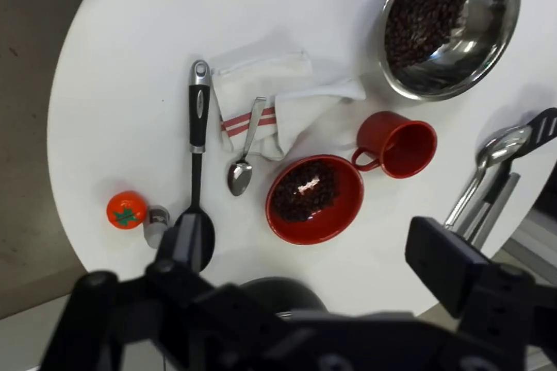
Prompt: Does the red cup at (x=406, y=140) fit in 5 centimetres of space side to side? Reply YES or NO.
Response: NO

